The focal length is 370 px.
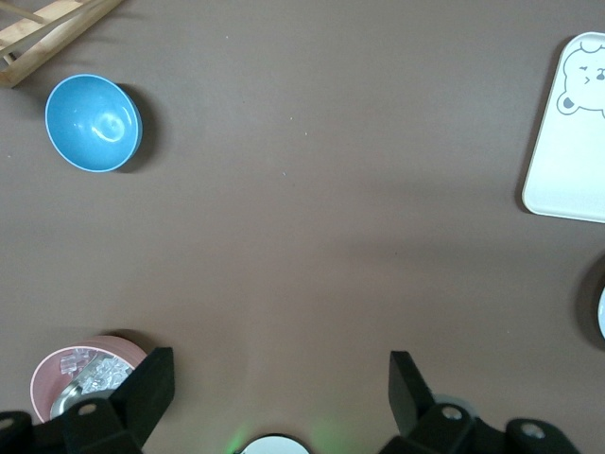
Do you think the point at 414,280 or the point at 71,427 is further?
the point at 414,280

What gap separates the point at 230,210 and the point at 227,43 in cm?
25.3

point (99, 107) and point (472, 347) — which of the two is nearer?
point (99, 107)

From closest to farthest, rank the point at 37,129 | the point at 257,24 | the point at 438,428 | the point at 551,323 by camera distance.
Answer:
the point at 438,428 → the point at 257,24 → the point at 37,129 → the point at 551,323

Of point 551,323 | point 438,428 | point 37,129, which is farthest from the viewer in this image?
point 551,323

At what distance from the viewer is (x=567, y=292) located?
2.054ft

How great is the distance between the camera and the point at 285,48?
1.778 feet

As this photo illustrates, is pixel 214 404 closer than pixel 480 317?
No

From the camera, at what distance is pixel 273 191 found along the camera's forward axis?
593 mm

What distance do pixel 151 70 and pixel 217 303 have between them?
1.275 ft

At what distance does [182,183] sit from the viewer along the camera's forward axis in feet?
1.944

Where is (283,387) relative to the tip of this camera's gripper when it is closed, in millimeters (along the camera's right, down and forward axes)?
(-31, 228, 514)

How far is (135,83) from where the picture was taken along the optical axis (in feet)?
1.829

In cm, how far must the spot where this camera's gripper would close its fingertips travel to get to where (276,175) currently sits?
45.0

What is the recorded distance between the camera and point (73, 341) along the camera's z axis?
66.3 cm

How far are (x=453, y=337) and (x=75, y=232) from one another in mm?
680

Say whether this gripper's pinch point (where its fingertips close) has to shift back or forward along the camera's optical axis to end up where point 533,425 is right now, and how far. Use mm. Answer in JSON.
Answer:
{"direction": "back", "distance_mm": 67}

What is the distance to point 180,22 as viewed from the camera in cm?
53.6

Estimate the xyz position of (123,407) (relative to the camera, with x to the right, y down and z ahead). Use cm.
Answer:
(-5.8, 5.6, 11.5)

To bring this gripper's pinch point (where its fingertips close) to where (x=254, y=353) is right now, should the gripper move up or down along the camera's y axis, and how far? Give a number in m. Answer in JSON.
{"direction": "down", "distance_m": 0.159}

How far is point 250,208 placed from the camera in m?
0.600

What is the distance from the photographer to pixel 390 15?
1.735ft

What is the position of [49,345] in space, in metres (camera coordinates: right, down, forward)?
(-0.470, 0.210, 0.666)

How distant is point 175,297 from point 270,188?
0.257 meters

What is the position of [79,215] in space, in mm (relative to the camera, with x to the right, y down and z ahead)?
(-377, -27, 608)

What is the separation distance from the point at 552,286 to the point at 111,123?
772mm

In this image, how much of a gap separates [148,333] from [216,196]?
284 mm
